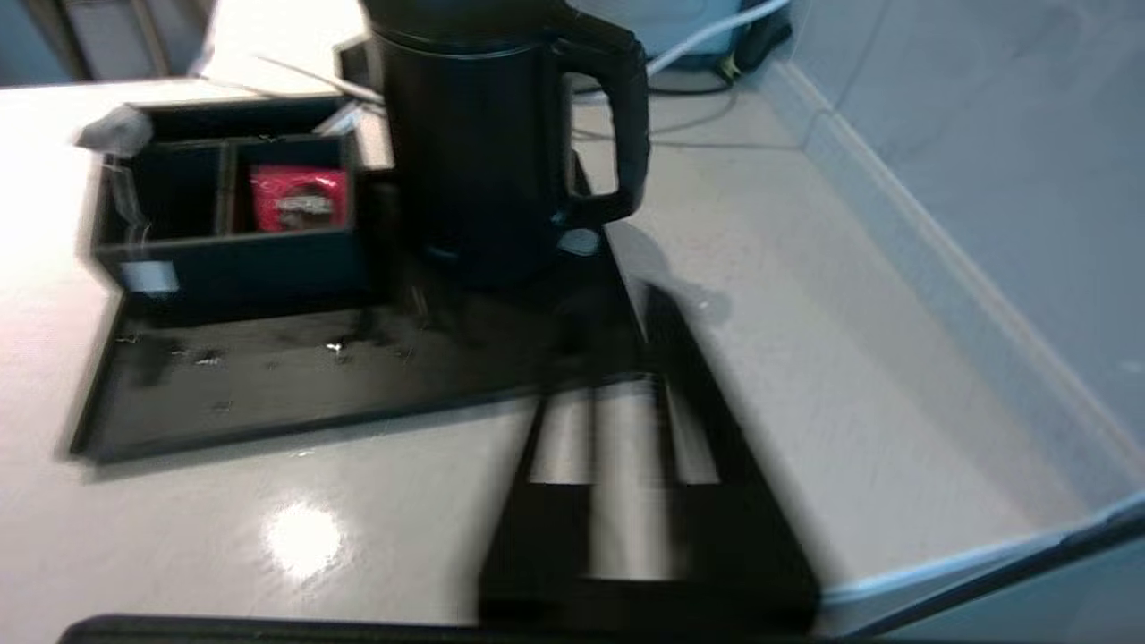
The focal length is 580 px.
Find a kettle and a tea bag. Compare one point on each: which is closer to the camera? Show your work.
Kettle: pixel (474, 151), depth ≈ 34.4 cm
Tea bag: pixel (112, 135), depth ≈ 37.9 cm
Compare the depths: 34.4 < 37.9
Closer: kettle
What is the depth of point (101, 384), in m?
0.360
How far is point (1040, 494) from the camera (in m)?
0.370
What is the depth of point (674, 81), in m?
0.634
